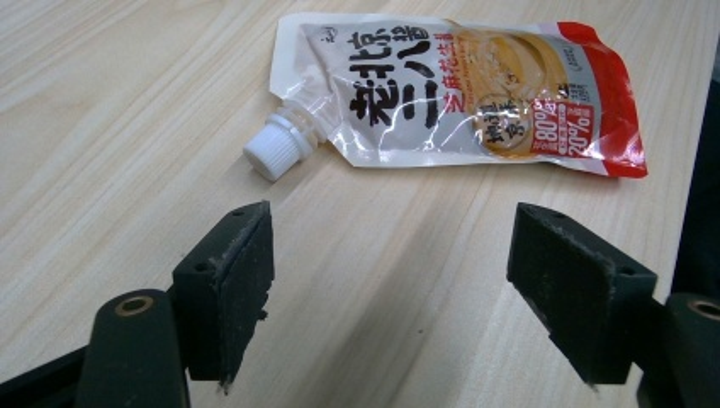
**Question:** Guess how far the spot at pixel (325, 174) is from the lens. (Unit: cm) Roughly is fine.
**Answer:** 15 centimeters

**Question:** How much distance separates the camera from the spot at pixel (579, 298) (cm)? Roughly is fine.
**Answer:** 6 centimeters

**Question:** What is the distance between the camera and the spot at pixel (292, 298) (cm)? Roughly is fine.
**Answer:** 13 centimeters

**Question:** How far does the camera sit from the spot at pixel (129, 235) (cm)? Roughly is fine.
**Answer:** 13 centimeters

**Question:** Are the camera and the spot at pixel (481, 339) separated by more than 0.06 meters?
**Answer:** yes

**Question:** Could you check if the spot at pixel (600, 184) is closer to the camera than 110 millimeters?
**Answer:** no

